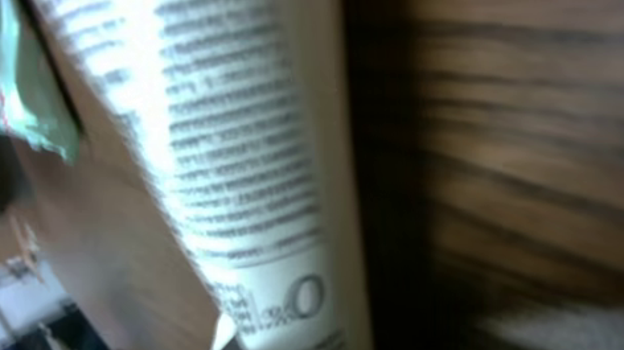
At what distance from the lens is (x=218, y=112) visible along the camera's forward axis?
61 mm

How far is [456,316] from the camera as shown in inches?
3.44

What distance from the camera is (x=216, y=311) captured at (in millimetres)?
194

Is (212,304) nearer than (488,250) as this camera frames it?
No

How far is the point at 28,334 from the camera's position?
3122 mm

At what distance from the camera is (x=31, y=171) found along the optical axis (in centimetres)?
43.3

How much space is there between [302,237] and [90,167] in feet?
0.764

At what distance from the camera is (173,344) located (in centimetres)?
27.8

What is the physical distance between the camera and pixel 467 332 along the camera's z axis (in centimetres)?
8.7

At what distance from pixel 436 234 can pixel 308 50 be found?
4.4 centimetres

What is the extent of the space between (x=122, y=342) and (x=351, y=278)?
43.3cm

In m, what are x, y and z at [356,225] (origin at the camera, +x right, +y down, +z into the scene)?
(0.008, 0.009, 0.080)

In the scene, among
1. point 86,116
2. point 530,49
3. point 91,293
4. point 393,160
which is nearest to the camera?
point 530,49

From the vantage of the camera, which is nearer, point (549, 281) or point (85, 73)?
point (549, 281)

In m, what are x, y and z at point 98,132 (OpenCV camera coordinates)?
(-0.109, -0.021, 0.224)

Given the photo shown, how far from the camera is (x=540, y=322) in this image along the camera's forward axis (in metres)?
0.073

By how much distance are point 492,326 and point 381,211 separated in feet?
0.105

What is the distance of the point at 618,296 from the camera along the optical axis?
6.2cm

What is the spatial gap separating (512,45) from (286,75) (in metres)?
0.033

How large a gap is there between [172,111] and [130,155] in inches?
6.03

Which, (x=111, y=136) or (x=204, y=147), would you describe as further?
(x=111, y=136)

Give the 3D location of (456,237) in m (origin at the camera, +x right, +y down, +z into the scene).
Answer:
(0.028, 0.012, 0.080)

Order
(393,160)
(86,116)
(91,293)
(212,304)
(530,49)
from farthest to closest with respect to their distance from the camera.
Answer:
(91,293), (86,116), (212,304), (393,160), (530,49)
